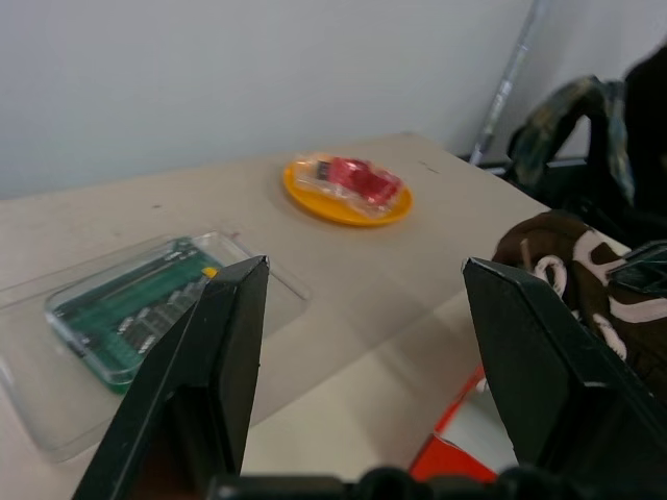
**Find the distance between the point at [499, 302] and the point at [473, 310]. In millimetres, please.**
Straight line: 17 millimetres.

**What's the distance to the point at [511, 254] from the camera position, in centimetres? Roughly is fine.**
28 centimetres from the camera.

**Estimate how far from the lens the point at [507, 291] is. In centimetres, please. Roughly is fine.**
8 centimetres or so.

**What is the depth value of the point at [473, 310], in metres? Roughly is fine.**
Roughly 0.10 metres.

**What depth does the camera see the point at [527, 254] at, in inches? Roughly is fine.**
Depth: 10 inches.

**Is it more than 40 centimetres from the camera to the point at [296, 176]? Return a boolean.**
true

